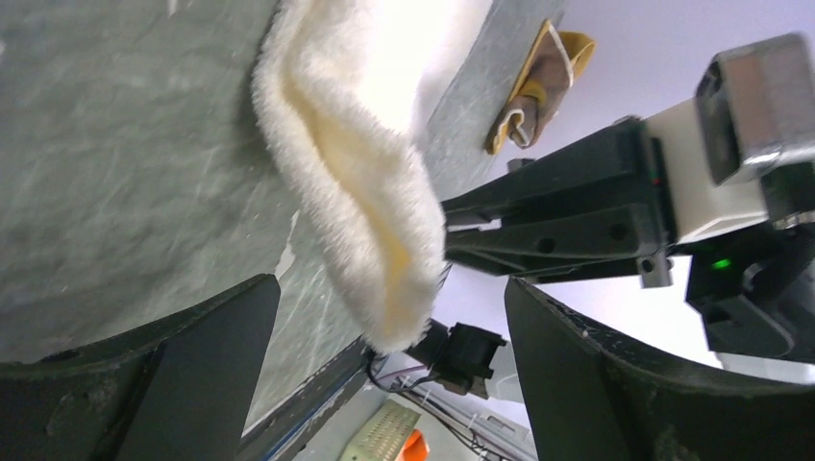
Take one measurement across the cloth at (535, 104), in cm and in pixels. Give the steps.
Real size ≈ 19.2 cm
Edges: (516, 144), (571, 33)
Size in pixels = √((571 - 516)² + (144 - 33)²) = 124 px
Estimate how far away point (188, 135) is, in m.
0.124
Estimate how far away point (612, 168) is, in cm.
17.9
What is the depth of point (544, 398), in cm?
10.5
